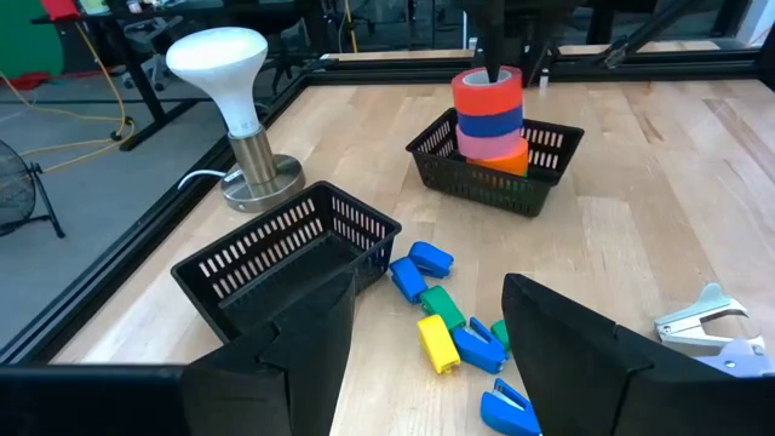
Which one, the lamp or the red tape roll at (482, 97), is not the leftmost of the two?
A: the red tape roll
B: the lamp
A
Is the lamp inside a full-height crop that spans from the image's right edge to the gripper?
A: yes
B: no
B
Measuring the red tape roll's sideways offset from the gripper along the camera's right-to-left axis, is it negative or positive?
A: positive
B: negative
B
